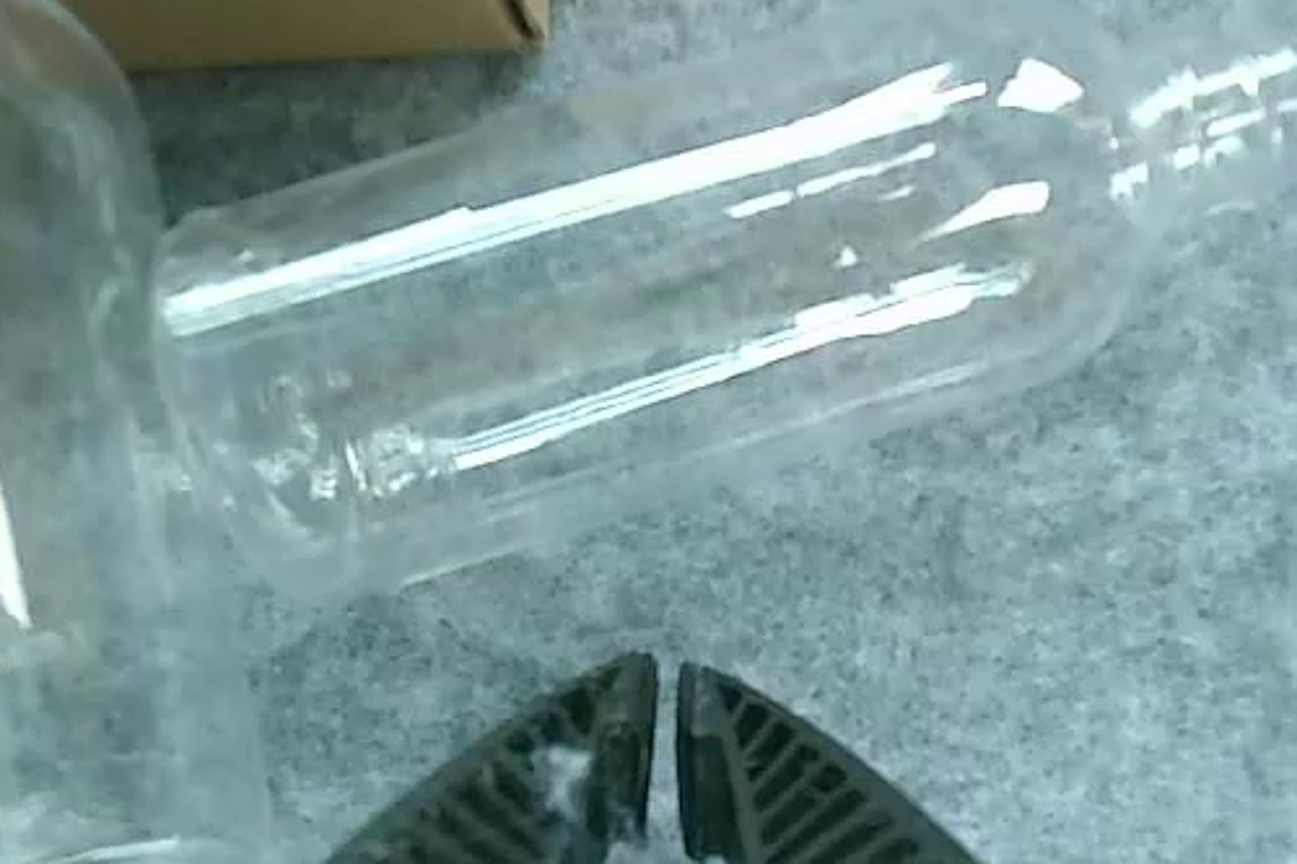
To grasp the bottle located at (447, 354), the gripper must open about 4.9cm.
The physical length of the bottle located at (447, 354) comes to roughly 14.0cm.
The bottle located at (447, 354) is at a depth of 14.3cm.
